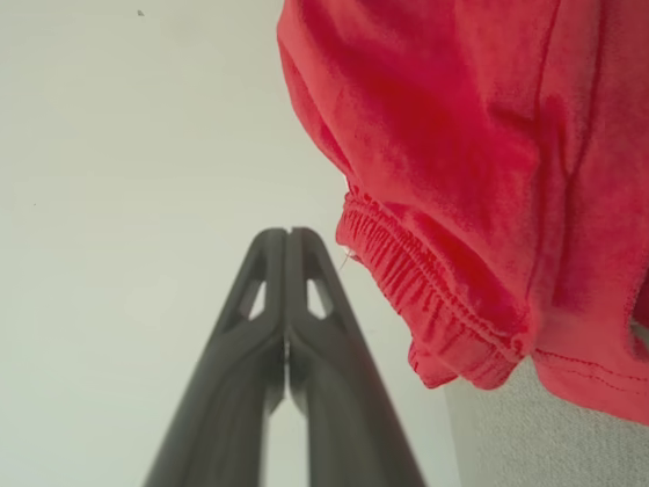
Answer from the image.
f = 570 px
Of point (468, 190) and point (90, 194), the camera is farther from point (90, 194).
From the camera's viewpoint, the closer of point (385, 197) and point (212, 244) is point (385, 197).
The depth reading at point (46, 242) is 570 mm.
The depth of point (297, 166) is 574 mm.
